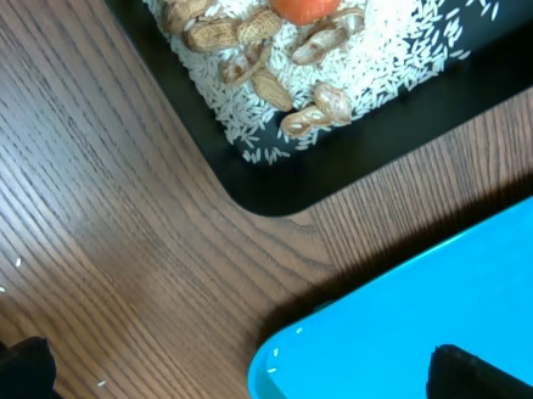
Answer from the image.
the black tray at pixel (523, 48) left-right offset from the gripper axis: Right 125 millimetres.
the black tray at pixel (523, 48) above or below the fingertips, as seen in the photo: Above.
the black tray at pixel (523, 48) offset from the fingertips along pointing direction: 119 millimetres.
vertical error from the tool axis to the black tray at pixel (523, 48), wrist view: Up 65 millimetres.
